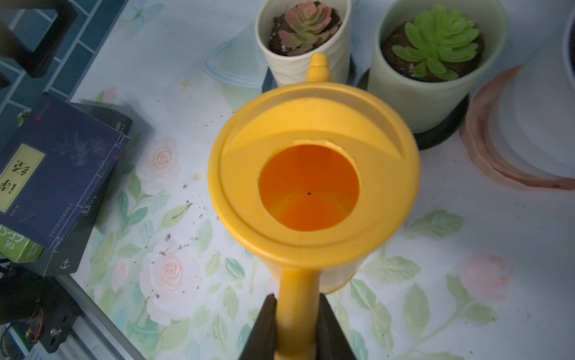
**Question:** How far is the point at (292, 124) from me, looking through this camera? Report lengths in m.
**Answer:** around 0.097 m

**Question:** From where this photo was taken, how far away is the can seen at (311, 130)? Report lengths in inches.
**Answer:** around 3.8 in

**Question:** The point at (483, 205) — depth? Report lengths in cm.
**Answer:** around 22.8 cm

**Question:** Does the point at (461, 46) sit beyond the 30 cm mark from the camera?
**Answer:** no

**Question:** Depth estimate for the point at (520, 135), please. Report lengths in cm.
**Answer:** around 17.3 cm

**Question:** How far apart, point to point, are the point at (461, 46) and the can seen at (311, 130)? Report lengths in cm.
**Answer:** around 19.2 cm

